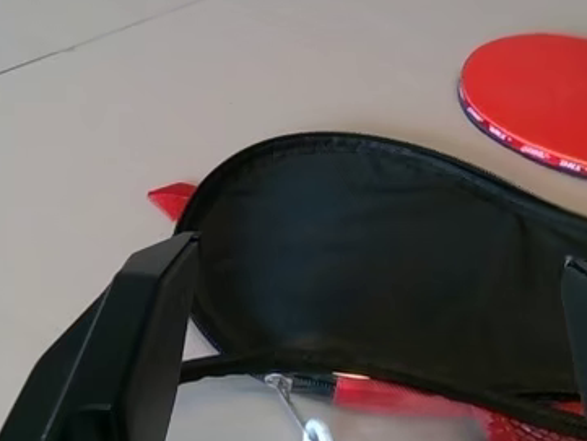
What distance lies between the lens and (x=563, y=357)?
0.886 feet

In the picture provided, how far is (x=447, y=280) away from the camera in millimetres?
300

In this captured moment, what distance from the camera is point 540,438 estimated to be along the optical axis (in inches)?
9.48

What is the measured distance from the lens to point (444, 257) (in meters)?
0.309

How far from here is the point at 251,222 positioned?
1.057 ft

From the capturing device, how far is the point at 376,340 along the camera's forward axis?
0.275 meters

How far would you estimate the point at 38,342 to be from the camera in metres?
0.278

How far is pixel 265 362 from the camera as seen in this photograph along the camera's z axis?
0.843 feet
